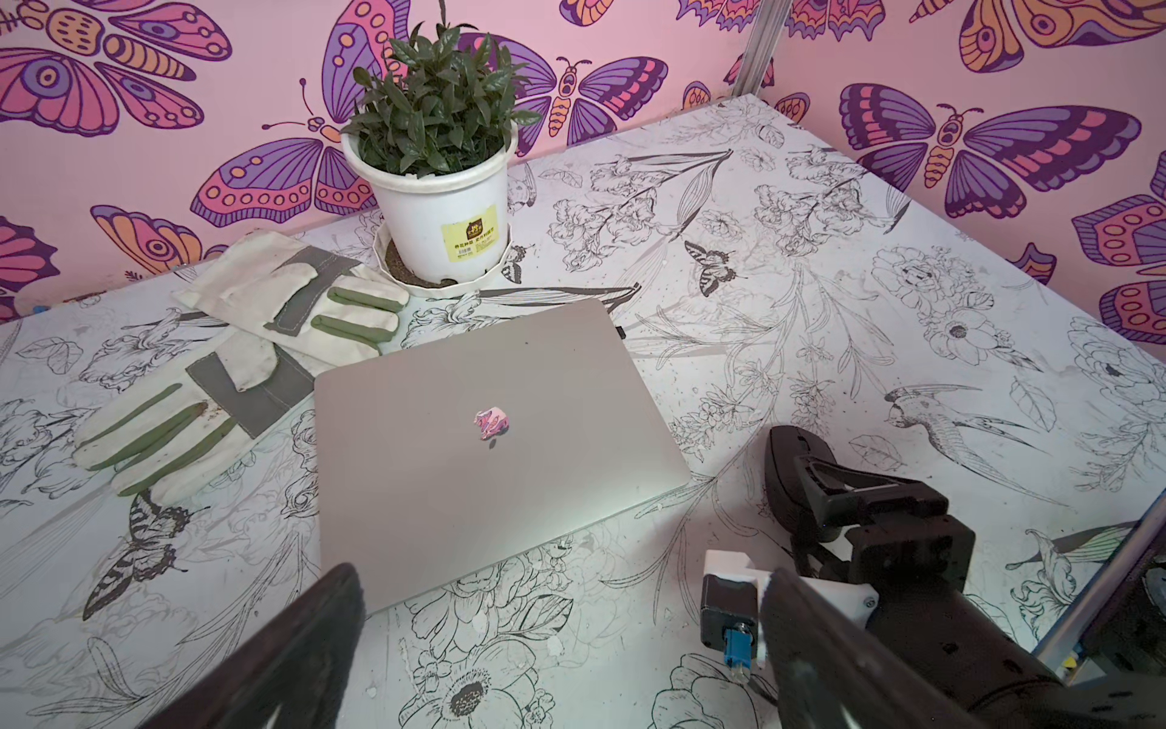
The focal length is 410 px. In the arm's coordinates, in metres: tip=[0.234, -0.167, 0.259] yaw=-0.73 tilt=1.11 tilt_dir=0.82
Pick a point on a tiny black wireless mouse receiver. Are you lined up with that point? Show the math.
Tiny black wireless mouse receiver: at (620, 331)
Where the gripper would land if lowered straight down: (550, 652)
Gap right in the image ≈ 0.070 m
Gap up in the image ≈ 0.270 m
Image right, in the arm's axes = (cos(yaw), sin(yaw)) = (cos(-0.73), sin(-0.73)) = (0.745, -0.667)
Image up, in the arm's axes = (-sin(yaw), cos(yaw)) = (0.667, 0.745)
Move = gap right × image right + gap up × image up = 0.070 × (0.745, -0.667) + 0.270 × (0.667, 0.745) = (0.232, 0.154) m
Target = tip + move = (0.234, -0.167) + (0.232, 0.154) = (0.466, -0.013) m
Length of the move = √(0.232² + 0.154²) = 0.278 m
Lined up (within 0.02 m)? 0.278 ≥ 0.02, so no
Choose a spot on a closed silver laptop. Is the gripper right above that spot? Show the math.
Closed silver laptop: at (480, 493)
Where the gripper would land if lowered straight down: (550, 652)
Gap right in the image ≈ -0.062 m
Gap up in the image ≈ 0.105 m
Image right, in the arm's axes = (cos(yaw), sin(yaw)) = (cos(-0.73), sin(-0.73)) = (0.745, -0.667)
Image up, in the arm's axes = (-sin(yaw), cos(yaw)) = (0.667, 0.745)
Move = gap right × image right + gap up × image up = -0.062 × (0.745, -0.667) + 0.105 × (0.667, 0.745) = (0.024, 0.120) m
Target = tip + move = (0.234, -0.167) + (0.024, 0.120) = (0.258, -0.047) m
Length of the move = √(0.024² + 0.120²) = 0.122 m
Lined up (within 0.02 m)? 0.122 ≥ 0.02, so no
